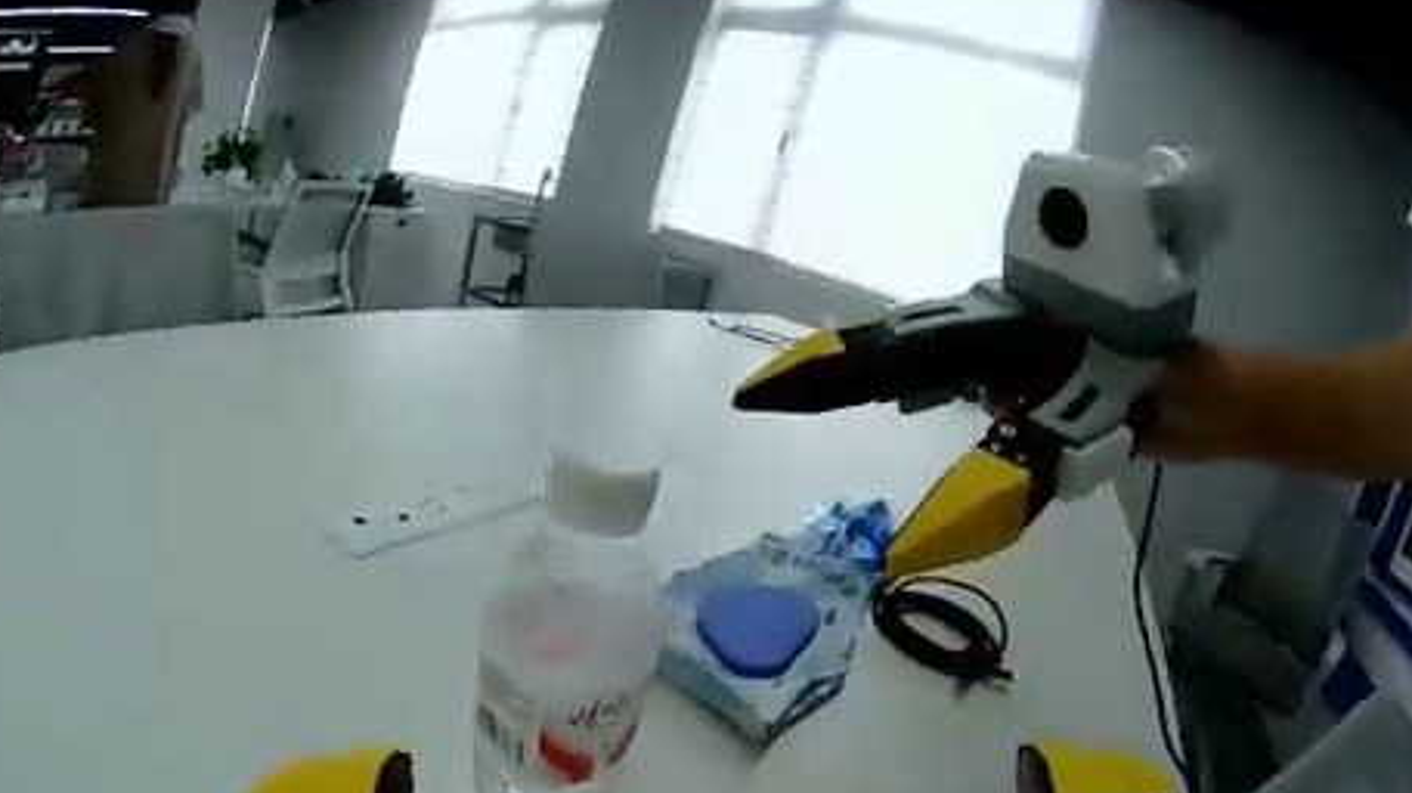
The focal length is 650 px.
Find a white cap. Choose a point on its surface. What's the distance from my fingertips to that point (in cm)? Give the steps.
Where the fingertips would meet: pixel (704, 721), depth ≈ 12.4 cm
White cap: pixel (589, 500), depth ≈ 18.0 cm
Ahead = object depth - fingertip depth = 18.0 - 12.4 = 5.6 cm
Right of the fingertips ≈ -3.3 cm
Down from the fingertips ≈ -4.2 cm
Straight-line distance = sqrt(ahead^2 + right^2 + down^2) = sqrt(5.6^2 + (-3.3)^2 + (-4.2)^2) = 7.7 cm
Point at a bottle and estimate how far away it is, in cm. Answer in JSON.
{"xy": [577, 624], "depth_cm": 18.6}
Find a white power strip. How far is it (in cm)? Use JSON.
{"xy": [363, 531], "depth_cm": 40.8}
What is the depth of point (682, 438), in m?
0.767
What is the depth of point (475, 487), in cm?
51.5
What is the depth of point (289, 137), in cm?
437.7
